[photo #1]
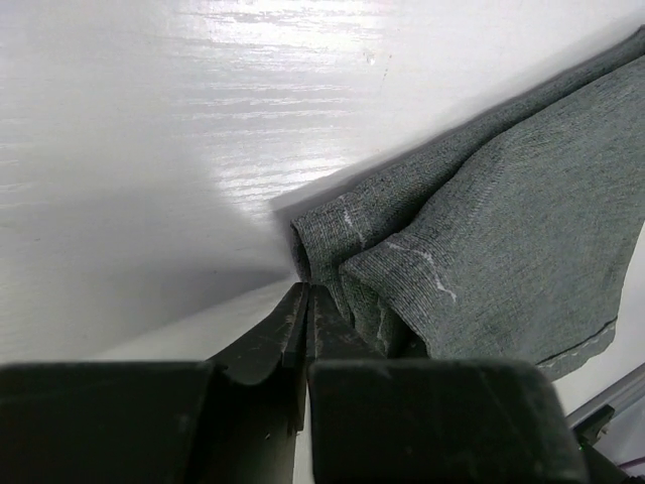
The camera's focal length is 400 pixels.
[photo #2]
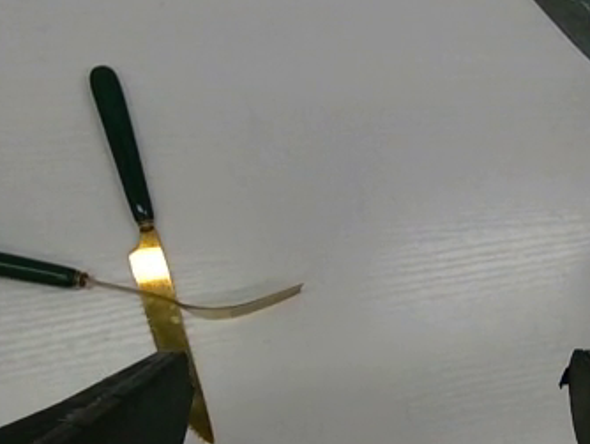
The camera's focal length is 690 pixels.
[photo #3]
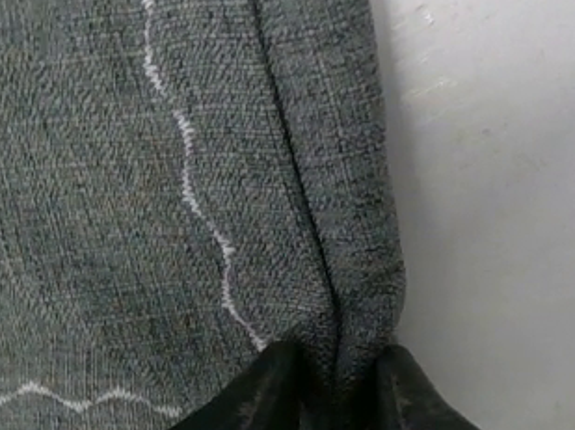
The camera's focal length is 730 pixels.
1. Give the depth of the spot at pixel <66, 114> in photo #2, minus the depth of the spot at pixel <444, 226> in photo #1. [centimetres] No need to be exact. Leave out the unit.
23
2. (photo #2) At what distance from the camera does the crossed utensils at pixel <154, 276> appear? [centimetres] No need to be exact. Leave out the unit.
36
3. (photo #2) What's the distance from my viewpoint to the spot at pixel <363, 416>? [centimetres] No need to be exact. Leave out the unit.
35
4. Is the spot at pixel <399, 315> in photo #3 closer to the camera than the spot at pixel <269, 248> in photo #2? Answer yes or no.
yes
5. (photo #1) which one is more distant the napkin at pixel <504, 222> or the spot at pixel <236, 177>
napkin at pixel <504, 222>
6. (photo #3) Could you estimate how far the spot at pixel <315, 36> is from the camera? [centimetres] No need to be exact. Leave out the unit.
12
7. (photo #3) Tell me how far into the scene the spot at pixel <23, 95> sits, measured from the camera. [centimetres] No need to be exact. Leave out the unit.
14
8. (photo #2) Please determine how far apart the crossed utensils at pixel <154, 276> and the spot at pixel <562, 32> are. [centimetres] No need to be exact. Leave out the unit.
28
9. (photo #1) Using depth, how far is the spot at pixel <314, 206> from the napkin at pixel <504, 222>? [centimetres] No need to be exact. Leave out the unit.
10
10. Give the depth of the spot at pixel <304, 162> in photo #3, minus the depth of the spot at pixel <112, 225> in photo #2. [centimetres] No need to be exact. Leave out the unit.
-23
